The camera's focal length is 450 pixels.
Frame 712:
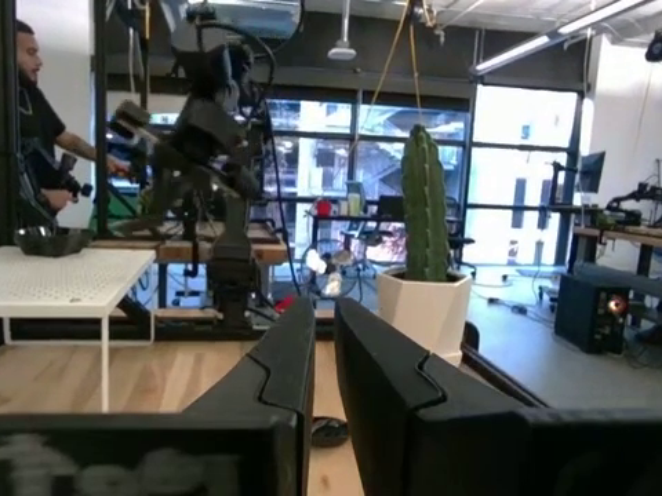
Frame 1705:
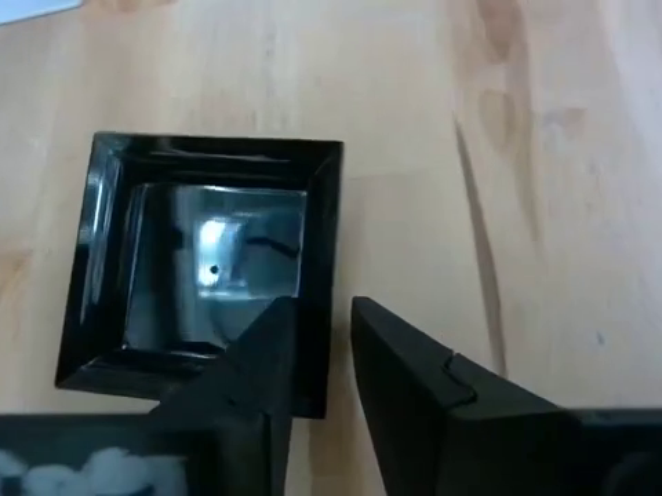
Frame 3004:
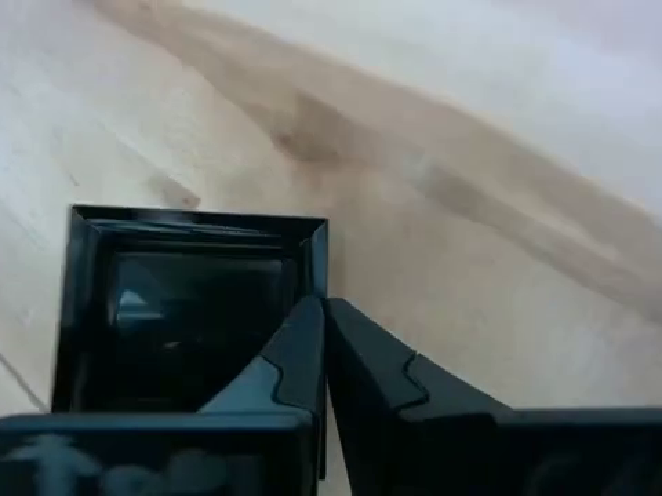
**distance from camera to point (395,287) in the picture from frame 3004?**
4.7 inches

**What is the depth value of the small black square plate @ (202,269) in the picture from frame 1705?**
4.4 inches

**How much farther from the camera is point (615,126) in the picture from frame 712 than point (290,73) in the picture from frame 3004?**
171.2 inches

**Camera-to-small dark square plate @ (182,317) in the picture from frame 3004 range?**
4.5 inches

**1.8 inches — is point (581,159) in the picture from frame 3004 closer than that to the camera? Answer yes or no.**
no

